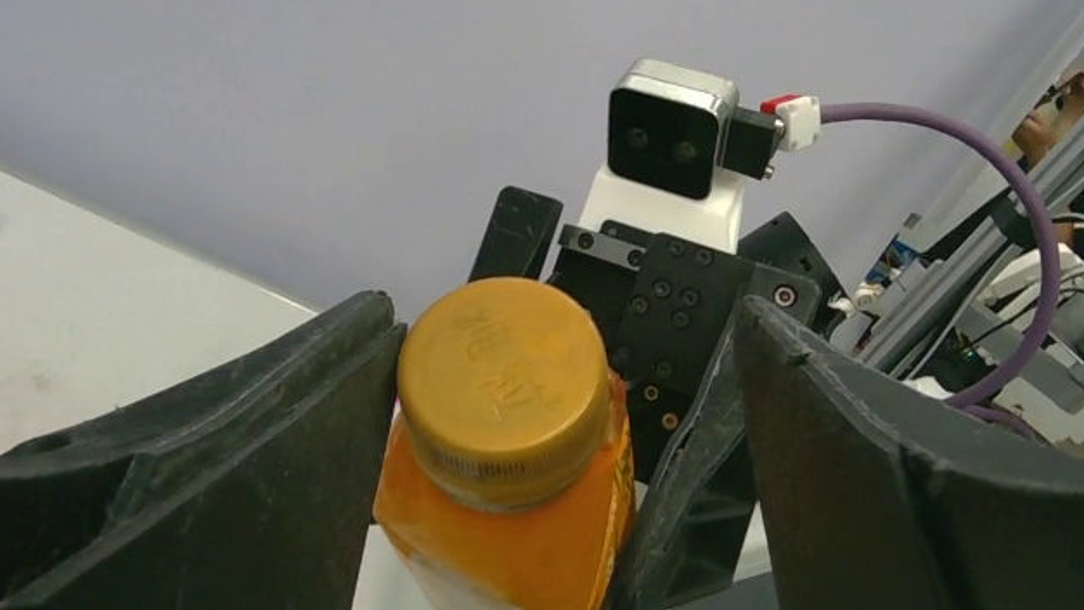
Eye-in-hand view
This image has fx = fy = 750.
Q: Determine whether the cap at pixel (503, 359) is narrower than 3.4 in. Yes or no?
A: yes
